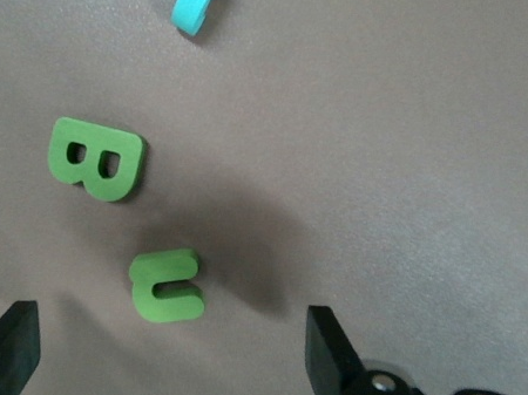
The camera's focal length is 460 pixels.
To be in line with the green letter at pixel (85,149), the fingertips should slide 0.03 meters to the left.
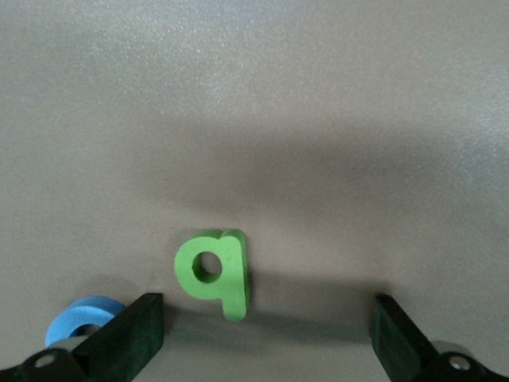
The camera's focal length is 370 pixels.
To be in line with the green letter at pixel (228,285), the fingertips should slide 0.01 meters to the left.
